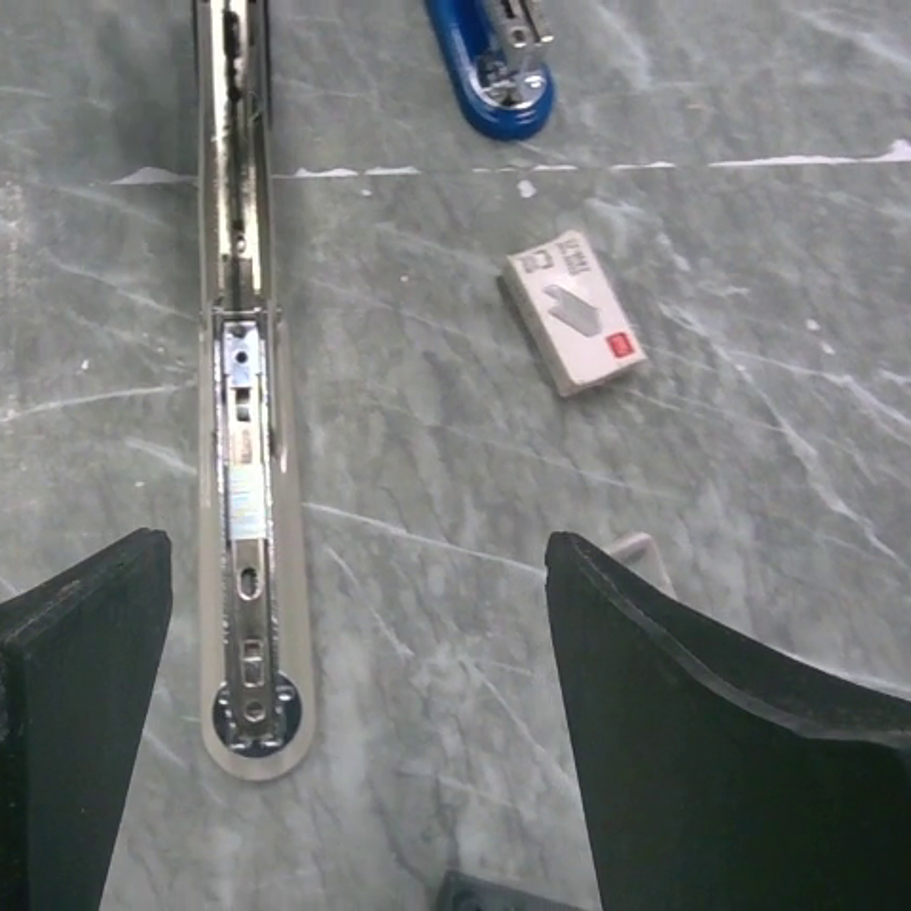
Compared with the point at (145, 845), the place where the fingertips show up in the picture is higher.
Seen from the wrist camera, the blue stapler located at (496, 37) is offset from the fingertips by 5 centimeters to the right.
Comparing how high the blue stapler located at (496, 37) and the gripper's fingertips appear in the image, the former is higher.
